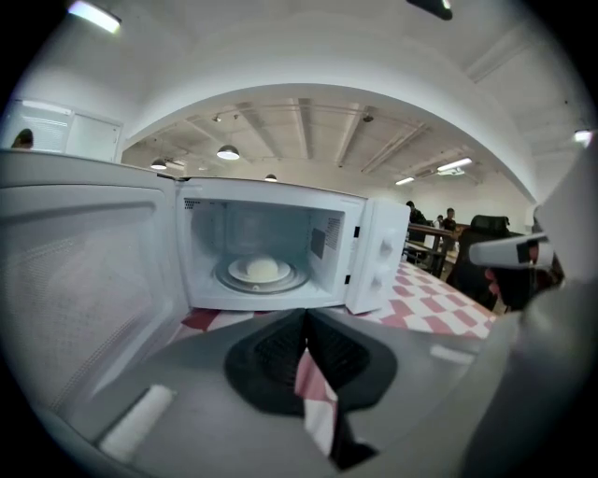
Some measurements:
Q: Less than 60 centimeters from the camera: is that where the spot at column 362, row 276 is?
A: yep
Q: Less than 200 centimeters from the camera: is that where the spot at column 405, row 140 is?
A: nope
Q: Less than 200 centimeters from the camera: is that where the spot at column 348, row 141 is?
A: nope
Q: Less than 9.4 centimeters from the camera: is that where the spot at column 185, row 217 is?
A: nope
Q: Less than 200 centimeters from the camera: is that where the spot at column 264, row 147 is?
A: nope
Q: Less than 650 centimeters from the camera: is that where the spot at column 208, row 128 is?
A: yep
